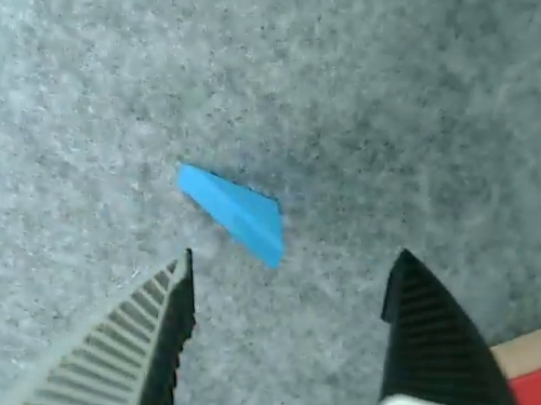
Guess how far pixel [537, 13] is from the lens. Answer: I'd estimate 15.5 centimeters.
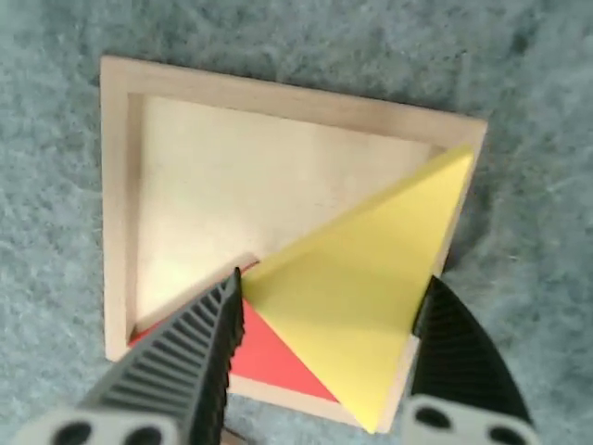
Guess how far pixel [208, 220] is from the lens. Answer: I'd estimate 16.2 centimeters.
